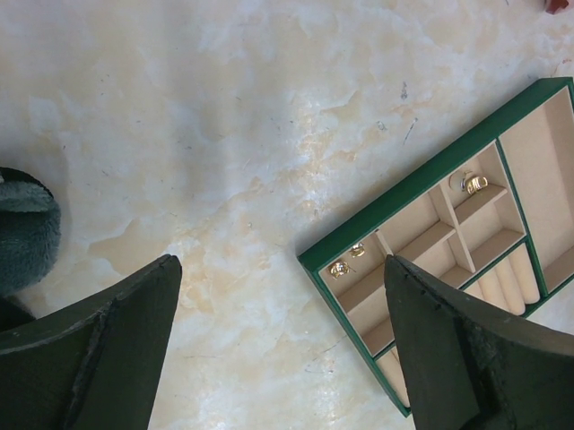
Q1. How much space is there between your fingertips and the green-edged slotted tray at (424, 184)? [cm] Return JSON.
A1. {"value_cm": 13.7}

